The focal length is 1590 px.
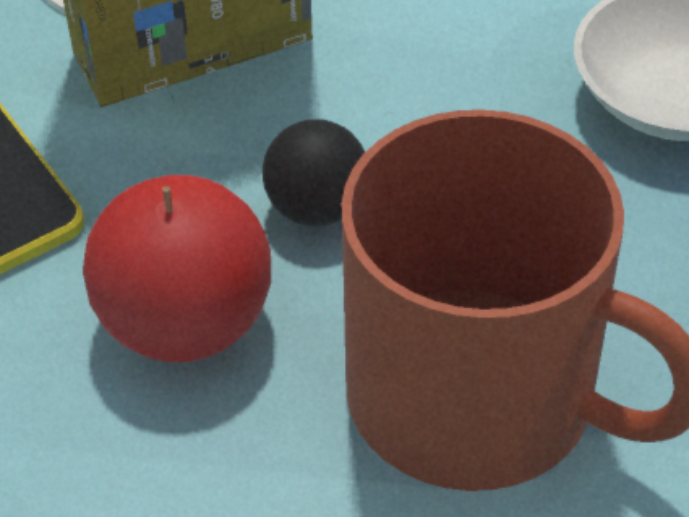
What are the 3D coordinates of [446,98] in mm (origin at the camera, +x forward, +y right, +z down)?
(641, 41, -65)

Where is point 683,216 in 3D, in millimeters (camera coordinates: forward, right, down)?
(598, 126, -16)

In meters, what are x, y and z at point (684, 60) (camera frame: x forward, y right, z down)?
(0.647, 0.137, -0.080)

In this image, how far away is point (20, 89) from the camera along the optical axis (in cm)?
64.8

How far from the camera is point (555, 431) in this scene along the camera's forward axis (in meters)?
0.510

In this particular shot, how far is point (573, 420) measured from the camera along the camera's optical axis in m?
0.515

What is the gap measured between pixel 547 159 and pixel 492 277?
0.068 metres

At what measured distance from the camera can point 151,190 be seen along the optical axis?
531 mm

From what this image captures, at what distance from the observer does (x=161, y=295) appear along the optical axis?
0.515m

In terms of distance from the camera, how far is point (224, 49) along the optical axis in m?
0.646

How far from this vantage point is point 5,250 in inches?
22.86

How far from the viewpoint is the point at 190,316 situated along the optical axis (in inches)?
20.40

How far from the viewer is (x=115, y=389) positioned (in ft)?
1.802

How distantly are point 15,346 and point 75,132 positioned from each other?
10.8 cm
